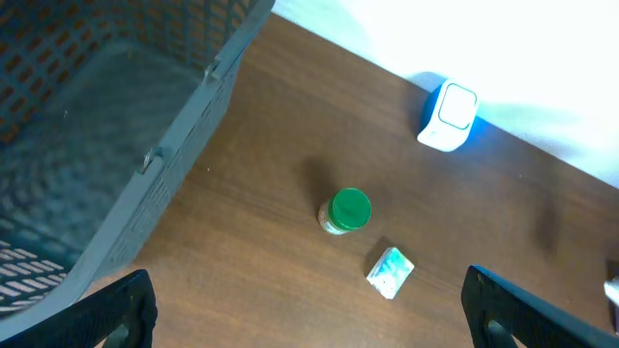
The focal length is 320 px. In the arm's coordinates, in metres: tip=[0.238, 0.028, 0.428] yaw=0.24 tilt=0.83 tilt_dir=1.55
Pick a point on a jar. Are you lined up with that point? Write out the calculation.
Jar: pixel (344, 213)
Going straight down, the gripper lands at: (235, 283)
Error right in the image ≈ 0.156 m
Error up in the image ≈ 0.108 m
Image right, in the arm's axes = (cos(yaw), sin(yaw)) = (cos(0.24), sin(0.24)) = (0.971, 0.238)
Image up, in the arm's axes = (-sin(yaw), cos(yaw)) = (-0.238, 0.971)
Move = error right × image right + error up × image up = 0.156 × (0.971, 0.238) + 0.108 × (-0.238, 0.971) = (0.126, 0.142) m
Target = tip + move = (0.238, 0.028) + (0.126, 0.142) = (0.364, 0.170) m
Length of the move = √(0.126² + 0.142²) = 0.190 m
Lined up (within 0.02 m)? 0.190 ≥ 0.02, so no
